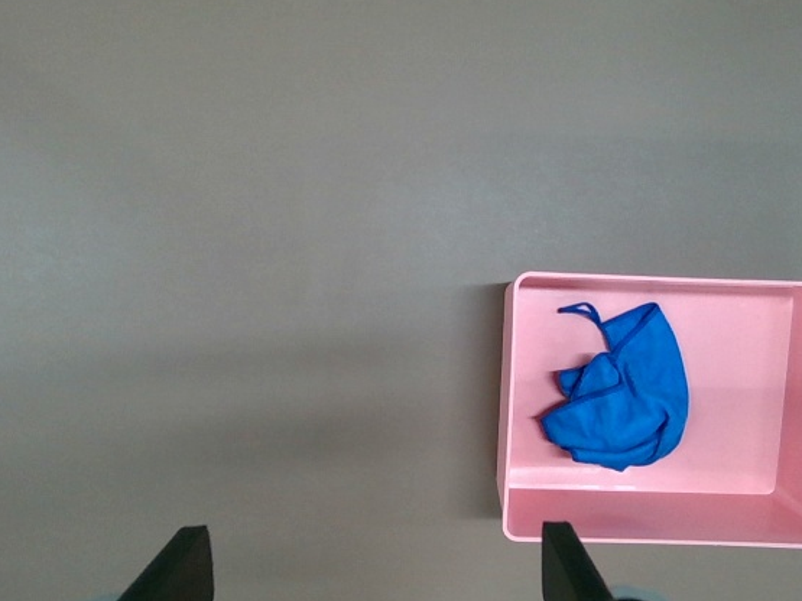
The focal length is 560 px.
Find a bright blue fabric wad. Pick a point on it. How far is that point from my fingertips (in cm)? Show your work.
Where the fingertips would meet: at (376, 533), depth ~ 16.4 cm
Bright blue fabric wad: at (620, 421), depth ~ 54.8 cm
Ahead = object depth - fingertip depth = 54.8 - 16.4 = 38.4 cm
Right of the fingertips ~ 21.4 cm
Down from the fingertips ~ 3.0 cm
Straight-line distance = sqrt(ahead**2 + right**2 + down**2) = sqrt(38.4**2 + 21.4**2 + 3.0**2) = 44.1 cm
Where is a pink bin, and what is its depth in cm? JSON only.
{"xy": [765, 468], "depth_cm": 60.0}
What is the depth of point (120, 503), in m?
0.61
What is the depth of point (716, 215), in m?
0.58
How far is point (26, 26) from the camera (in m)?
0.56
